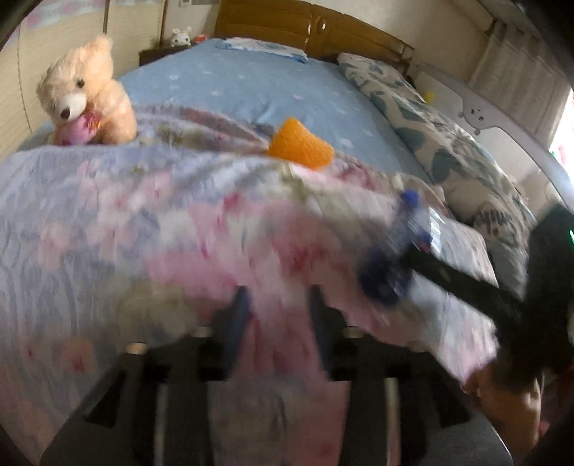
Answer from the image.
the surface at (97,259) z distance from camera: 119 mm.
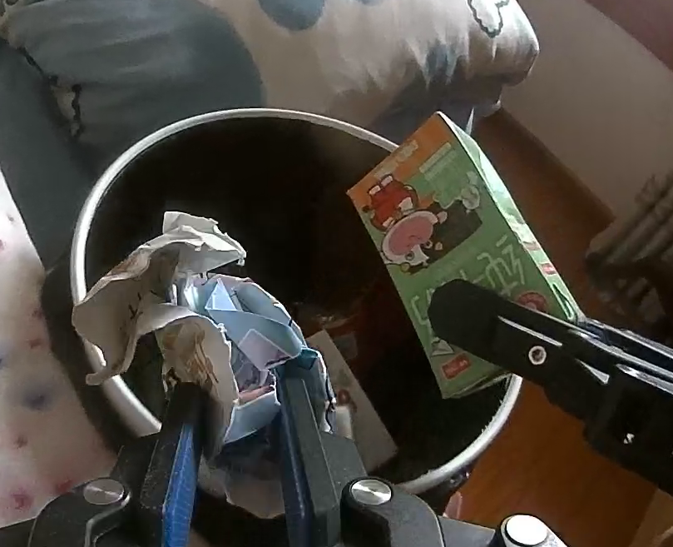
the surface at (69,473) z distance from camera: 144 mm.
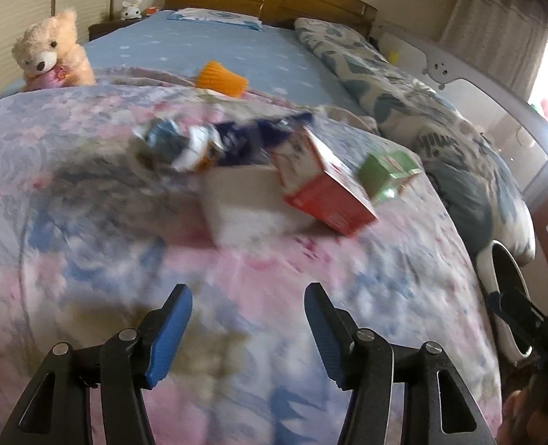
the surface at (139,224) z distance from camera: 150 mm.
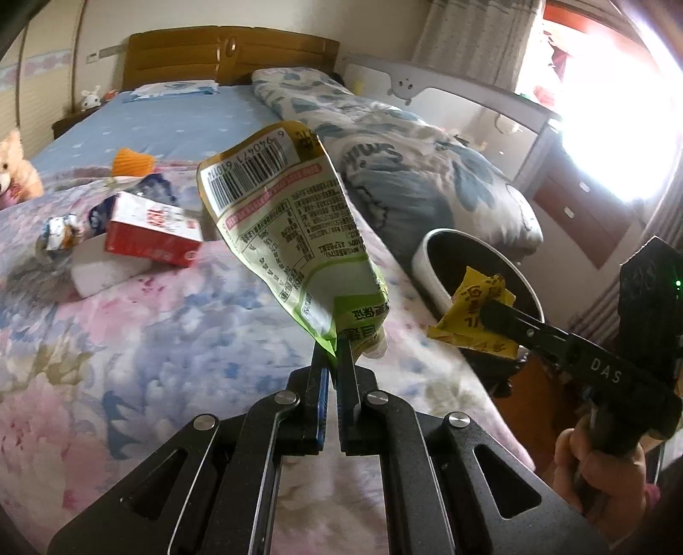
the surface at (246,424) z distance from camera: 65 mm.
